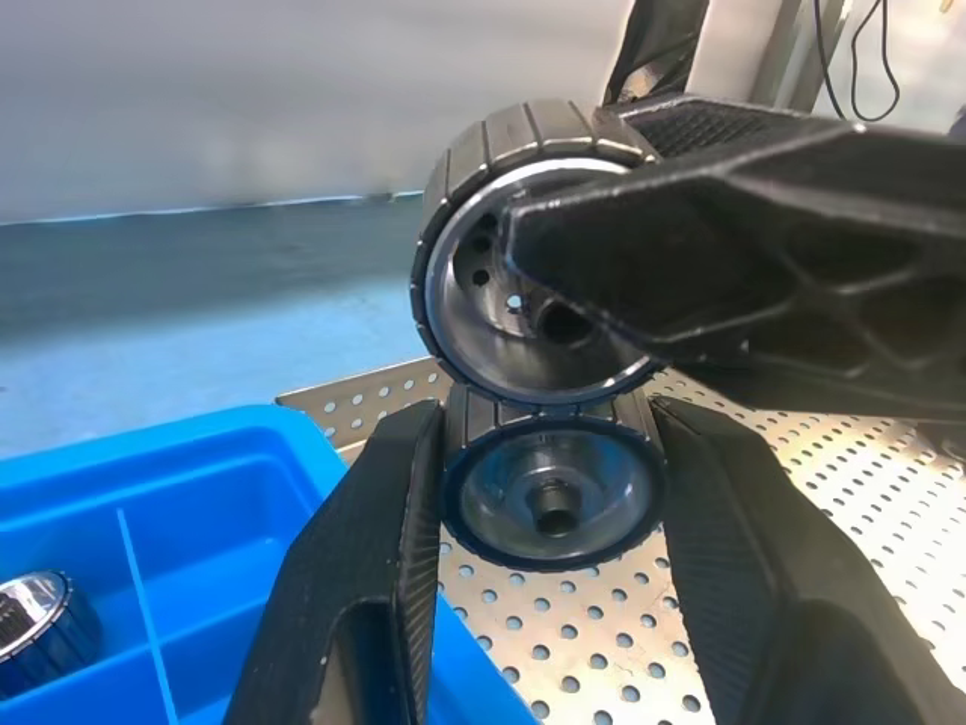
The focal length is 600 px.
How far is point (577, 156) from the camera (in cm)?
6.7
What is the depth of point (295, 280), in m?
0.477
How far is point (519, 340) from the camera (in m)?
0.080
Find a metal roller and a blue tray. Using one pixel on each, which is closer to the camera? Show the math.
Metal roller: pixel (554, 490), depth ≈ 8.4 cm
Blue tray: pixel (172, 521), depth ≈ 21.6 cm
Compare the depths: 8.4 < 21.6
Closer: metal roller
